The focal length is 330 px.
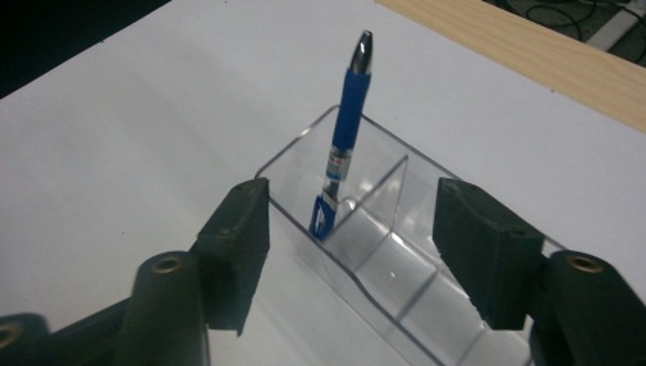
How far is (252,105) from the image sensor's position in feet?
1.00

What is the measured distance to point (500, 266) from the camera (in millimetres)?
71

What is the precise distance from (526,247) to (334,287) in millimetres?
152

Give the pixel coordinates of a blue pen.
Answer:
[342, 153]

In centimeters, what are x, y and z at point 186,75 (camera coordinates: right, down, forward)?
(-13.6, -10.9, 33.3)

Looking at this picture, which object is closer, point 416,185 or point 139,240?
point 416,185

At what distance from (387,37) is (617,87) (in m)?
0.21

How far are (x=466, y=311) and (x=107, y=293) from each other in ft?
0.80

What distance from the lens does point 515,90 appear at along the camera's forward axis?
0.28 m

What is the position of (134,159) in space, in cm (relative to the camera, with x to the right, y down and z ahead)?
(-16.3, -2.1, 28.8)

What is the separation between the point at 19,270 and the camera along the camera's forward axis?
0.813ft

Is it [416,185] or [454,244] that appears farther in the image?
[416,185]

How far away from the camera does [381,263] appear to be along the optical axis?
0.733ft

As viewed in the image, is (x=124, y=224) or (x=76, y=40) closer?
(x=124, y=224)

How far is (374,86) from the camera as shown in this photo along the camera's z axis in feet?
0.98

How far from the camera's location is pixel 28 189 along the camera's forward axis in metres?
0.28

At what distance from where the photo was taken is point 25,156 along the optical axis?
30.3 centimetres

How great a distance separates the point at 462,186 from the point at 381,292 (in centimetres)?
13.9
